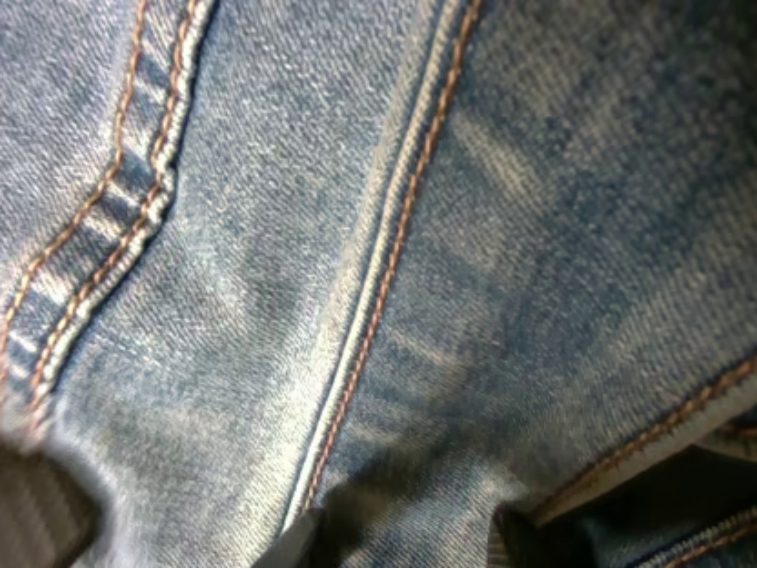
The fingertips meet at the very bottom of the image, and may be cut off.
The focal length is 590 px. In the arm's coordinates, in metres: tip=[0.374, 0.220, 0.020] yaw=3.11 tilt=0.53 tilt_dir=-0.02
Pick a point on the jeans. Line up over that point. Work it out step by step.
Jeans: at (406, 263)
Going straight down, the gripper lands at: (420, 528)
Offset right in the image: about -0.004 m
Offset up in the image: about 0.045 m
Image right, in the arm's axes = (cos(yaw), sin(yaw)) = (cos(3.11), sin(3.11)) = (-1.000, 0.032)
Image up, in the arm's axes = (-sin(yaw), cos(yaw)) = (-0.032, -1.000)
Move = offset right * image right + offset up * image up = -0.004 * (-1.000, 0.032) + 0.045 * (-0.032, -1.000) = (0.003, -0.045) m
Goal = tip + move = (0.374, 0.220) + (0.003, -0.045) = (0.377, 0.175) m
Distance to move = sqrt(0.003^2 + (-0.045)^2) = 0.045 m
Lined up before the move (within 0.02 m)? 0.045 >= 0.02, so no
